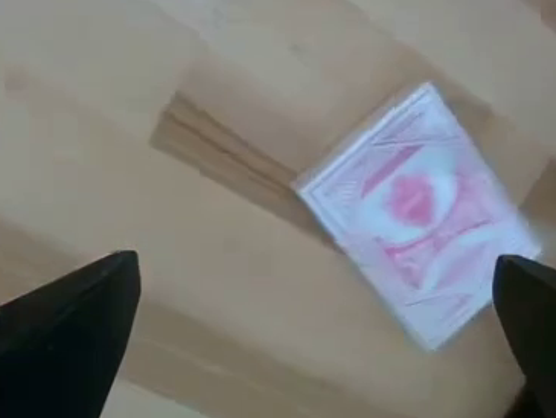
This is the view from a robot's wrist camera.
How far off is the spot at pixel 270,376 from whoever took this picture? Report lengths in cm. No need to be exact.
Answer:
22 centimetres
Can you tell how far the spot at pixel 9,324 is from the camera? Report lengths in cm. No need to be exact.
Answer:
7 centimetres
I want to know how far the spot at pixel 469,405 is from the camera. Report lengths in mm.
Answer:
239 millimetres
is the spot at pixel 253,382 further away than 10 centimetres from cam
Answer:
Yes
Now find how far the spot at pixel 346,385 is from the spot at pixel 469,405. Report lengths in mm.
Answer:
64 millimetres
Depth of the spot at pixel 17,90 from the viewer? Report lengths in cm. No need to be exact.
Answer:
17 centimetres
